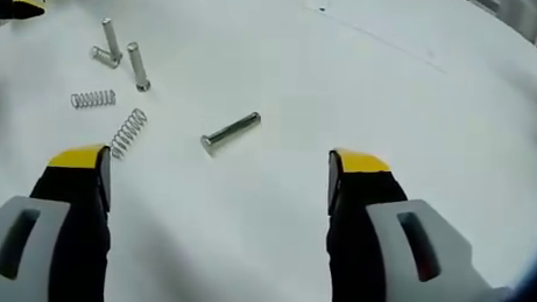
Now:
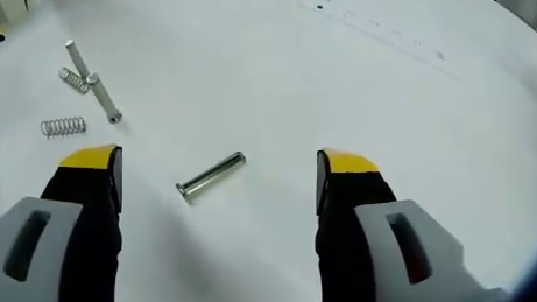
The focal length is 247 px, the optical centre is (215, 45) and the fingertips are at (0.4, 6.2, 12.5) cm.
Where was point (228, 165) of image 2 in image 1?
[246, 124]
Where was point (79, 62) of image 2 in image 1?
[112, 39]
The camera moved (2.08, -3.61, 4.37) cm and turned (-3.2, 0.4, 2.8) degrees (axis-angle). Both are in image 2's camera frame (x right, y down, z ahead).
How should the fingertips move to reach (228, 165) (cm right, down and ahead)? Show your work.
Match in image 1: (246, 124)
Lens distortion: too large to triangulate
Depth ≈ 18.3 cm
Right of the camera ≈ 1.1 cm
Down from the camera ≈ 9.7 cm
From the fingertips = (right, down, depth) − fingertips = (1.1, 9.7, 18.3) − (0.4, 6.2, 12.5) = (0.7, 3.5, 5.8) cm
Between the fingers? no
